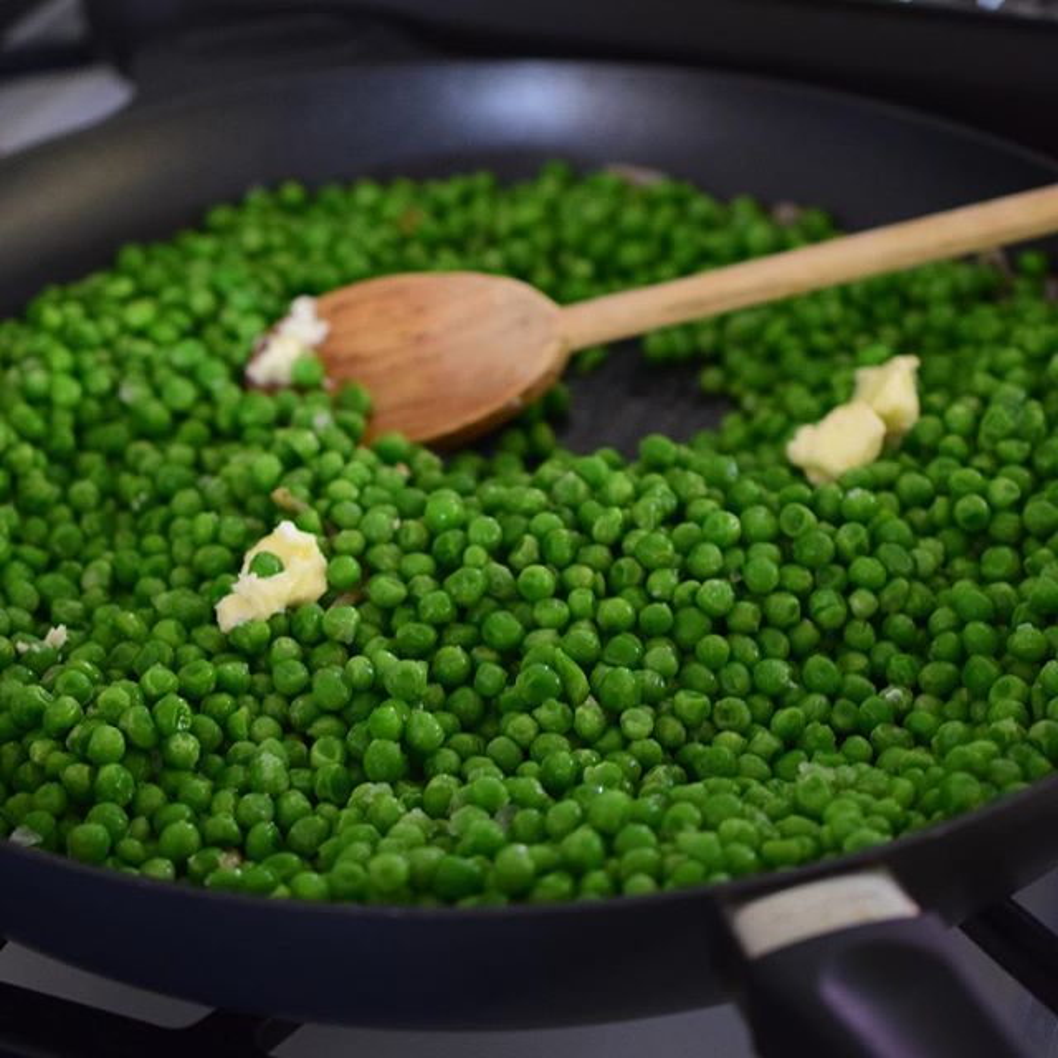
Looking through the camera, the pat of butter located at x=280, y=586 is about 575 mm away.
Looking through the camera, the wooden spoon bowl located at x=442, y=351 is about 656 mm away.
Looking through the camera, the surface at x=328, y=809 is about 534 mm away.
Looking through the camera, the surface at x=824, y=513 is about 594 mm away.
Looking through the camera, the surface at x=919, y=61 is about 704 mm away.
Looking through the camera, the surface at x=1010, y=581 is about 582 mm away.
